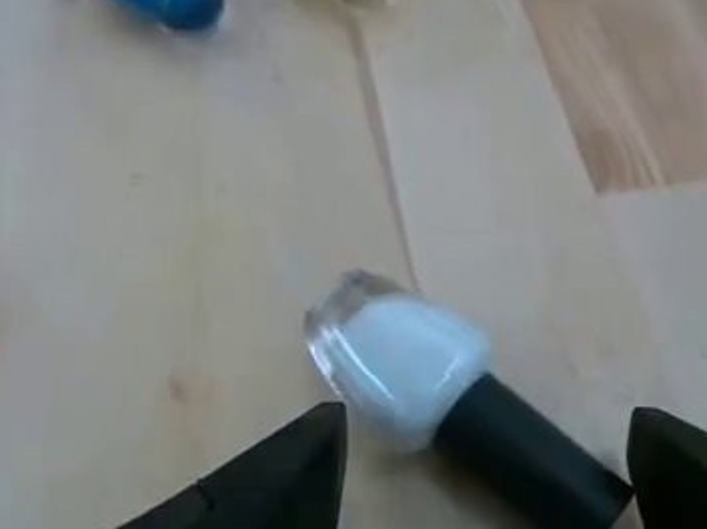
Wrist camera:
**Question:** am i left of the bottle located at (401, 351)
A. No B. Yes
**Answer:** A

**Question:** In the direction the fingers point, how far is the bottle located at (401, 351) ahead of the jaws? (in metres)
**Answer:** 0.008 metres

